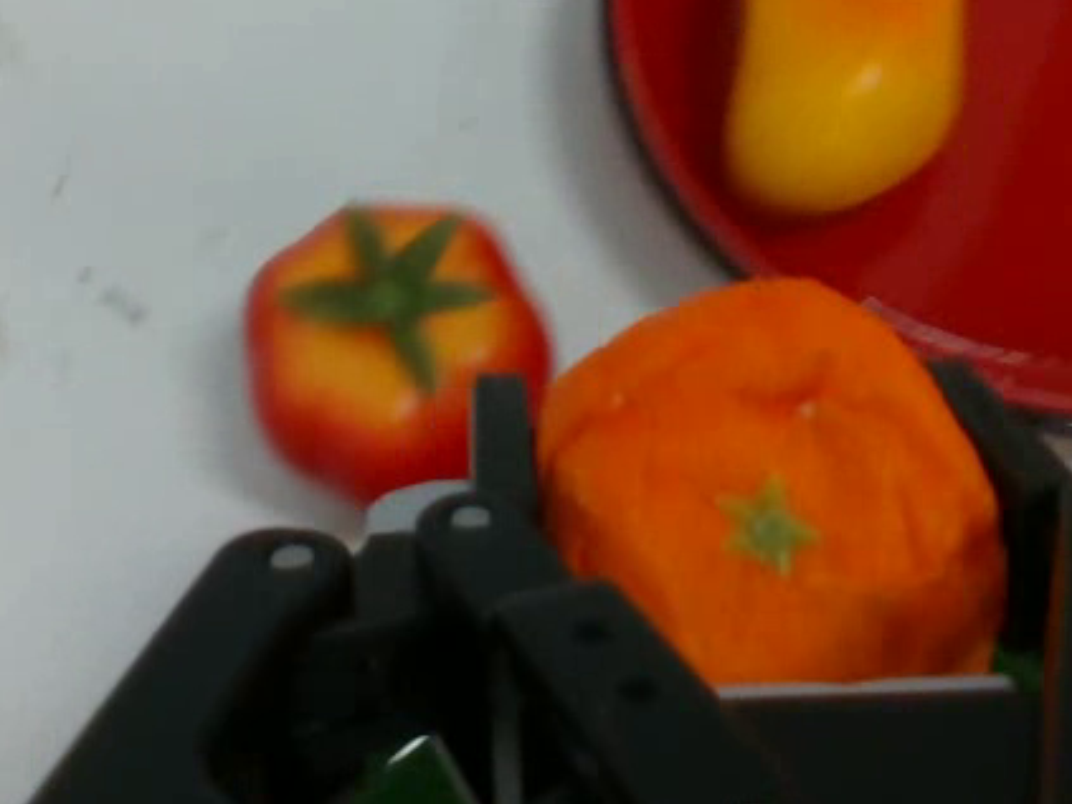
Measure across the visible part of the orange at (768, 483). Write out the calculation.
True size ≈ 4.6 cm
Endpoints: (546, 498), (984, 470)
Apparent size = √((984 − 546)² + (498 − 470)²) = 439 px
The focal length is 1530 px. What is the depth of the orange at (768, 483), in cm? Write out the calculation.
Distance from the camera = focal length × true size / apparent size = 1530 × 4.6 / 439 = 16.0 cm
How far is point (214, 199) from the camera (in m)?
0.421
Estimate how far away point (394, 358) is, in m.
0.329
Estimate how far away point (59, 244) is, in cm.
41.5
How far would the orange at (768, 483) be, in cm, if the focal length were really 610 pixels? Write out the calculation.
Distance from the camera = focal length × true size / apparent size = 610 × 4.6 / 439 = 6.4 cm
